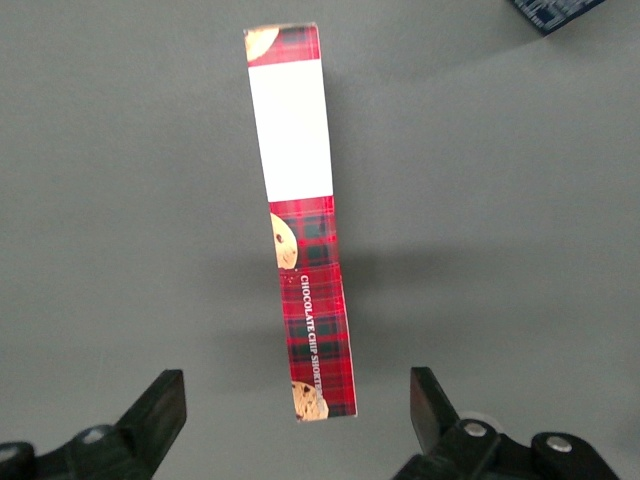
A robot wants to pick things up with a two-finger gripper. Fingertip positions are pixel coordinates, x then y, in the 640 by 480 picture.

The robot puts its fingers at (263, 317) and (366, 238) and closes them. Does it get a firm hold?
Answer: Yes

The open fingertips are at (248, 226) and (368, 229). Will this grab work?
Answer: Yes

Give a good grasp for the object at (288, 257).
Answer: [[264, 238], [354, 229]]

